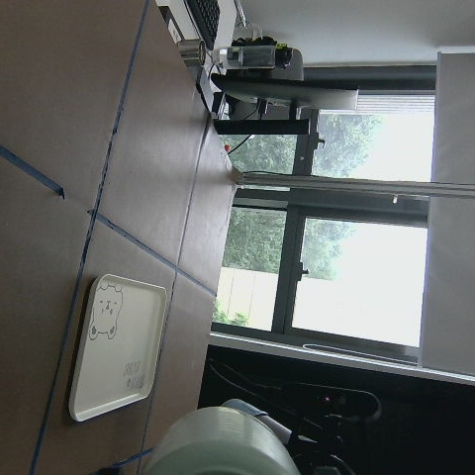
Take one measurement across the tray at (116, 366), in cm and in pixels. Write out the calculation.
True size ~ 22.3 cm
Edge pixels: (107, 411), (131, 280)
Size in the image = sqrt((131 - 107)**2 + (411 - 280)**2) = 133 px
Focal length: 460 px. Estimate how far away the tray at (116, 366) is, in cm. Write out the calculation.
Depth = focal length * true size / size in the image = 460 * 22.3 / 133 = 77.1 cm
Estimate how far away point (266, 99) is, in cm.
119.5
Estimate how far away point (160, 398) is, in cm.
103.8
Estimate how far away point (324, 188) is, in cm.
141.6
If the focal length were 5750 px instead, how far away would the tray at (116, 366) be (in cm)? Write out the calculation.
Depth = focal length * true size / size in the image = 5750 * 22.3 / 133 = 964.1 cm
